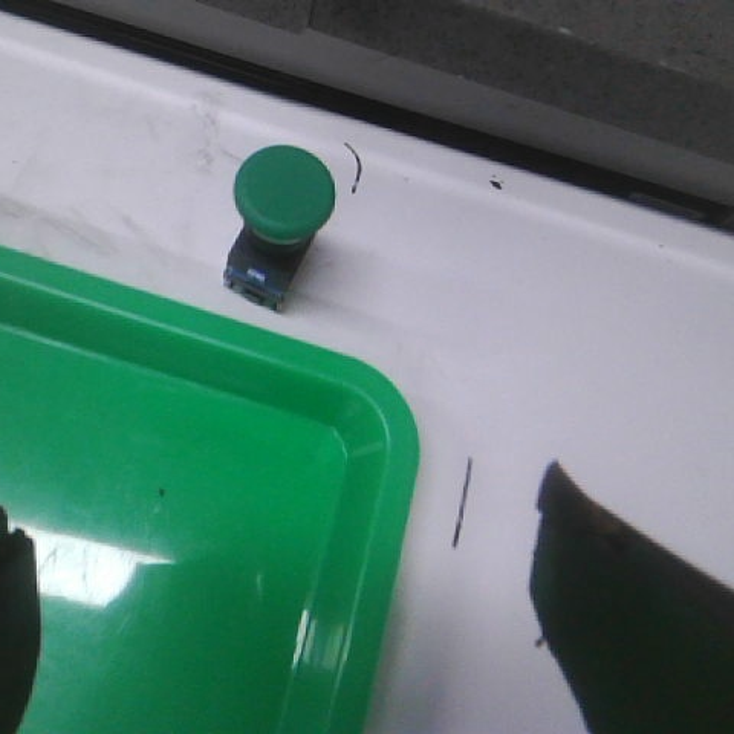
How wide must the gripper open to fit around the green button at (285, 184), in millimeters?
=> 37
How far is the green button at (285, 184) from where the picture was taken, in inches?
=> 11
